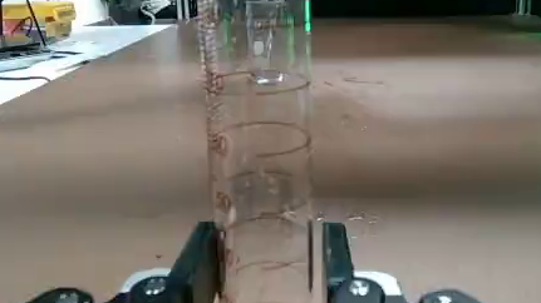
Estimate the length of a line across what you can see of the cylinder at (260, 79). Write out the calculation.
Real span ≈ 3.0 cm
Edge pixels: (205, 82), (310, 78)
Span in pixels = √((310 − 205)² + (82 − 78)²) = 105 px
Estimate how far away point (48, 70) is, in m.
0.847
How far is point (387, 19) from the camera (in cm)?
160.2
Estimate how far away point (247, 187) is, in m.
0.140
